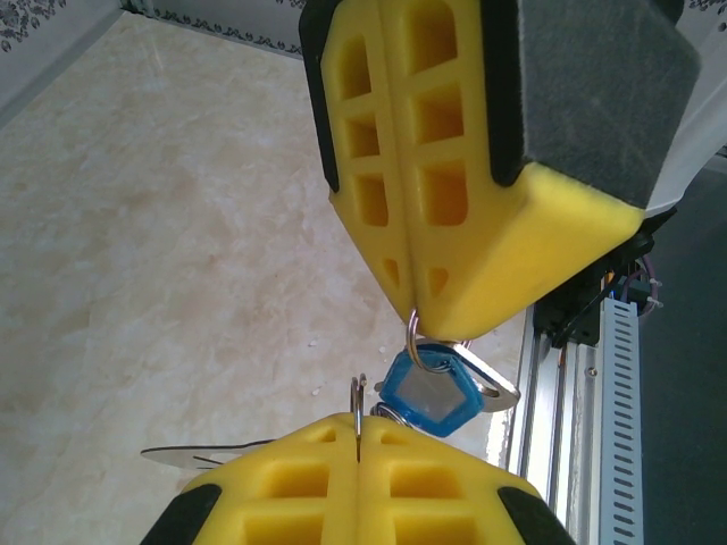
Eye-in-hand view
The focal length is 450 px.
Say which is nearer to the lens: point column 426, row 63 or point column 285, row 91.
Point column 426, row 63.
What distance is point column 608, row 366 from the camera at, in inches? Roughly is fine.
~19 inches.
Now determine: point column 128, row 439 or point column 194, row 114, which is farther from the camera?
Point column 194, row 114.
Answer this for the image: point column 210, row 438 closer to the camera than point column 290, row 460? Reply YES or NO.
NO.
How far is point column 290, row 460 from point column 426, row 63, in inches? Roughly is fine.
~3 inches.
